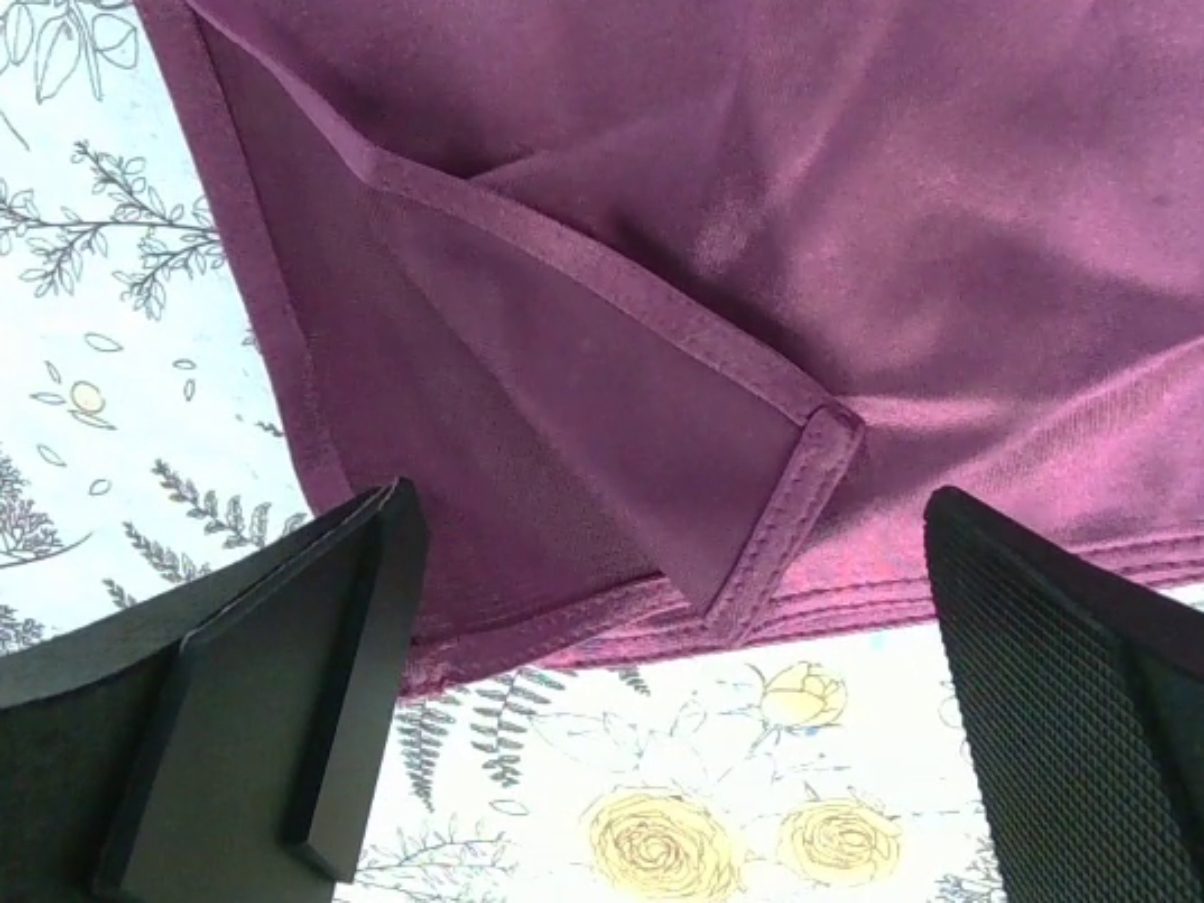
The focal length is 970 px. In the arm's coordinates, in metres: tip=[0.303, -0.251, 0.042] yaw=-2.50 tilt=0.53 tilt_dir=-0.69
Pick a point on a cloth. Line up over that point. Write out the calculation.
Cloth: pixel (806, 173)
Going straight down, the gripper lands at: (683, 449)
Gap right in the image ≈ 0.019 m
Gap up in the image ≈ 0.046 m
Image right, in the arm's axes = (cos(yaw), sin(yaw)) = (cos(-2.50), sin(-2.50)) = (-0.801, -0.598)
Image up, in the arm's axes = (-sin(yaw), cos(yaw)) = (0.598, -0.801)
Move = gap right × image right + gap up × image up = 0.019 × (-0.801, -0.598) + 0.046 × (0.598, -0.801) = (0.012, -0.048) m
New position = tip + move = (0.303, -0.251) + (0.012, -0.048) = (0.315, -0.299) m
Length of the move = √(0.012² + (-0.048)²) = 0.049 m
Lined up before the move (within 0.02 m)? 0.049 ≥ 0.02, so no
